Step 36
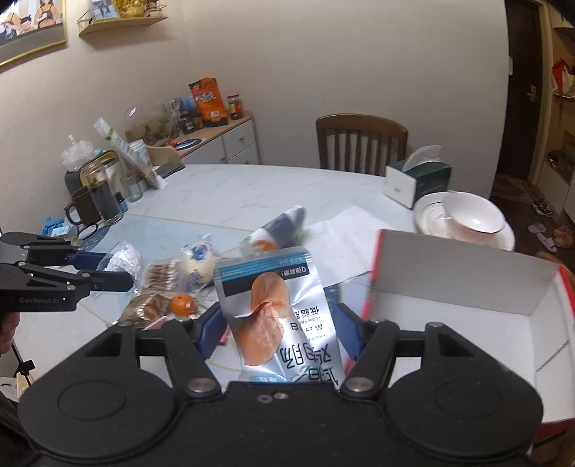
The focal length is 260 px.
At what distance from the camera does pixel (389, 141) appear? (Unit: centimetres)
109.3 cm or so.
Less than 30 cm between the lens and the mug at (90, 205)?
Nope
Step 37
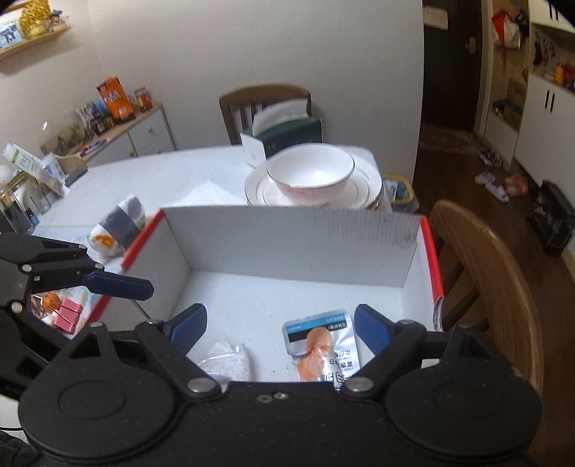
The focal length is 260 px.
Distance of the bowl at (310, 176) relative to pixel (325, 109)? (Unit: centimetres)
Estimated: 91.2 cm.
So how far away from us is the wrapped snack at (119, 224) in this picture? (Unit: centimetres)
It's 38.4 cm away.
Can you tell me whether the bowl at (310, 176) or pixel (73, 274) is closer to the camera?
Should be pixel (73, 274).
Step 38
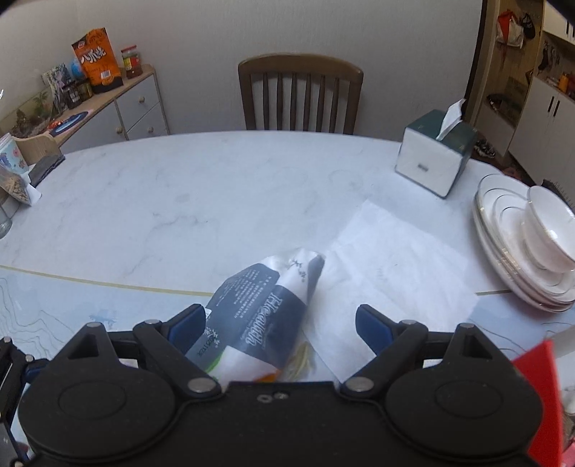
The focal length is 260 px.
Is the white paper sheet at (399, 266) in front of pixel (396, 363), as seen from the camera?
Nope
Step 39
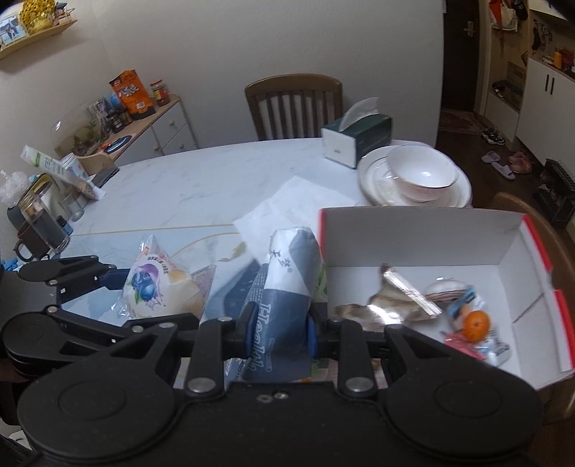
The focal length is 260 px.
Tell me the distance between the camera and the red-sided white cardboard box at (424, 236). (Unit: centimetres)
It's roughly 30.2 cm from the lens.
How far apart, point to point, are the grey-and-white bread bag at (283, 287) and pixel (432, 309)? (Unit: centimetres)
Straight line: 24.1 cm.
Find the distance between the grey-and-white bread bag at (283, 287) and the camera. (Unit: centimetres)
I'd estimate 11.2 cm.
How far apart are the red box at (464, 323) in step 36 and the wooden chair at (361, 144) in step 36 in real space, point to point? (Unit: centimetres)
Roughly 110.2 cm in a straight line.
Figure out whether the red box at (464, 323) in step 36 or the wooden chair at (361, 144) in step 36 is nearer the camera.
The red box is nearer the lens.
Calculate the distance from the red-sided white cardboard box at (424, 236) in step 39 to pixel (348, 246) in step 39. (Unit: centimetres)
Roughly 10.1 cm.
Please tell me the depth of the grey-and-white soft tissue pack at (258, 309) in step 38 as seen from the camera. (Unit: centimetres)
15.5 cm or so.
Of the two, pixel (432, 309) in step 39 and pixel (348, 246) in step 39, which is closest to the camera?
The closer one is pixel (432, 309) in step 39.
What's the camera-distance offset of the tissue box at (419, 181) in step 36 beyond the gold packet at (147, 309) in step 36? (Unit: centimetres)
About 14.2 cm.
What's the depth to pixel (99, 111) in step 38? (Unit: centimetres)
About 58.3 cm.
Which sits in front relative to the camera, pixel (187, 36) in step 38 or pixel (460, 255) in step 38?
Pixel (460, 255) in step 38 is nearer.
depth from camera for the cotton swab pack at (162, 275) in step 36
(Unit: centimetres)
It's about 40.1 cm away.
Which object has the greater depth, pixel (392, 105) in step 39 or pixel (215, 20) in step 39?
Probably pixel (392, 105) in step 39.
